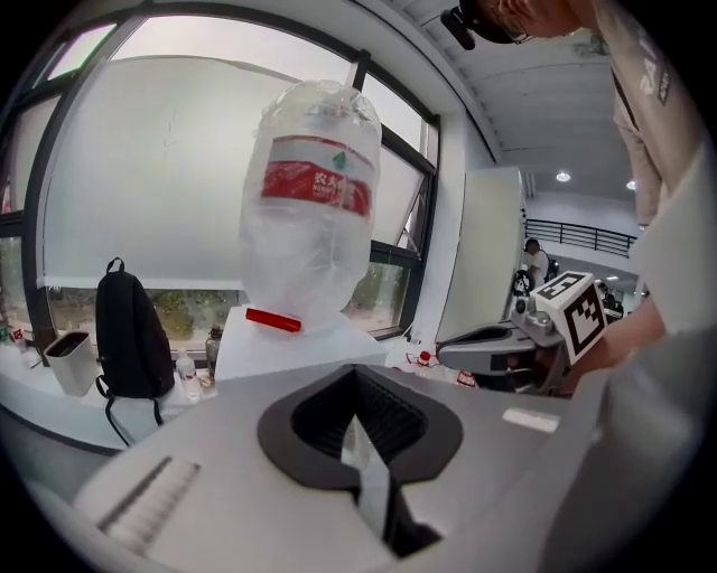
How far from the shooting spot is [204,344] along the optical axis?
2.278ft

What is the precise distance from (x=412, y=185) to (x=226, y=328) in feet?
5.26

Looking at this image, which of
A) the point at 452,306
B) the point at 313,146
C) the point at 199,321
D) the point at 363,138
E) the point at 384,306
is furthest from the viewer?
the point at 384,306

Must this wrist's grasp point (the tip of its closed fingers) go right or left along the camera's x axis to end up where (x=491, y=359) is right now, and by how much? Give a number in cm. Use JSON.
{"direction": "right", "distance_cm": 12.8}

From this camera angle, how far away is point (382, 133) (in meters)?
0.90

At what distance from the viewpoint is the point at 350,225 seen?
25.6 cm

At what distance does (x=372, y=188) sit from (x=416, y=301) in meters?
1.31

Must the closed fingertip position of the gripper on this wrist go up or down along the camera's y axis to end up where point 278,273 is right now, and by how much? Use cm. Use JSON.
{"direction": "up", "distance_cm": 6.9}

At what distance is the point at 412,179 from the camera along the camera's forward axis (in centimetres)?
129.2

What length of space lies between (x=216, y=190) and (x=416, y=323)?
5.406 ft

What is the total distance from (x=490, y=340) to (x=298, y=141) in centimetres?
35.2

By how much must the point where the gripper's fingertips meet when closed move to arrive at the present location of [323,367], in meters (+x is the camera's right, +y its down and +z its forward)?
(-0.059, 0.077, 0.136)

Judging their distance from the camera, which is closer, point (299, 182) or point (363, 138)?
point (299, 182)

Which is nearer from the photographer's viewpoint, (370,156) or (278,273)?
(278,273)

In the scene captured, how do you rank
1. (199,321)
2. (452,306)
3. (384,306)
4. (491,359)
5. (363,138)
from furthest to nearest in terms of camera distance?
(384,306) → (452,306) → (199,321) → (363,138) → (491,359)

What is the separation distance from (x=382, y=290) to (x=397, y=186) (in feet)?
2.87

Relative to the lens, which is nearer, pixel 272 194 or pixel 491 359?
pixel 491 359

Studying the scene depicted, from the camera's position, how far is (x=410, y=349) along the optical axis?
1.26 meters

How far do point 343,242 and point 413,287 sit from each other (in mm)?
1324

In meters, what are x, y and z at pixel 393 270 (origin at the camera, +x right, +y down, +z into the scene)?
(0.333, -0.125, 1.461)

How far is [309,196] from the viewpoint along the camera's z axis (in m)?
0.21

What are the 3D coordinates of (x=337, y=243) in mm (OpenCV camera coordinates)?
(-28, -63, 252)

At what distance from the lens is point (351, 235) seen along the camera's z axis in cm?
26.6

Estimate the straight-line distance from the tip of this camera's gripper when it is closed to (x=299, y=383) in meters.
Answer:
0.18

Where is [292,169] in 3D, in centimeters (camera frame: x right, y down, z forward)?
(-8.7, -15.9, 19.9)

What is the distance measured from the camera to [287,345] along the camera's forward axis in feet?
0.88

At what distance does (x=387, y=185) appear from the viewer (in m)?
1.16
